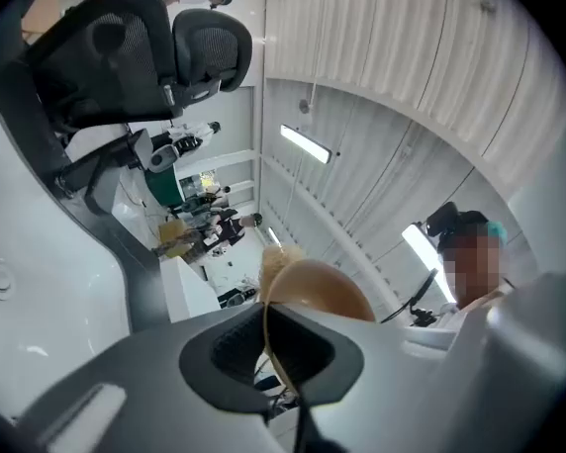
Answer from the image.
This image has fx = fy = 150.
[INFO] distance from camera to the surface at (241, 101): 2.6 m
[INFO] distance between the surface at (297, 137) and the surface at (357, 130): 0.9 m
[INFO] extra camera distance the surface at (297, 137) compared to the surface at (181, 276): 1.1 m
